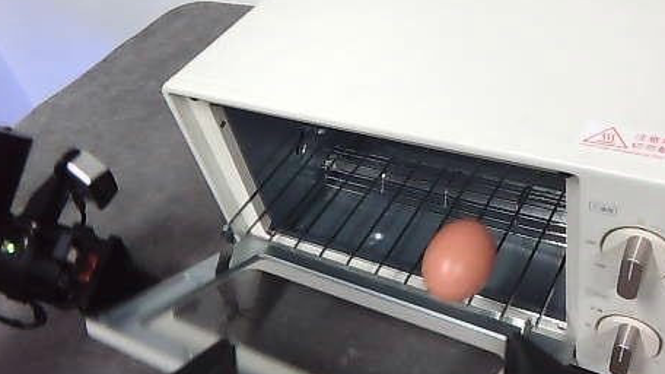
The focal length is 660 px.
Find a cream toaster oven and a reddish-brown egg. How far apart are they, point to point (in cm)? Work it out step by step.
Cream toaster oven: at (474, 43), depth: about 42.4 cm
Reddish-brown egg: at (458, 259), depth: about 42.8 cm
Offset in the image plane: about 14.0 cm
Depth offset = 42.8 - 42.4 = 0.4 cm
Straight-line distance = sqrt(offset in the image plane^2 + depth offset^2) = sqrt(14.0^2 + 0.4^2) = 14.0 cm
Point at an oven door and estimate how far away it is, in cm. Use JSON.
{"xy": [330, 363], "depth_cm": 50.9}
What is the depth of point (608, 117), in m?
0.345
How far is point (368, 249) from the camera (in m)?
0.563
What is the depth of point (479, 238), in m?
0.435
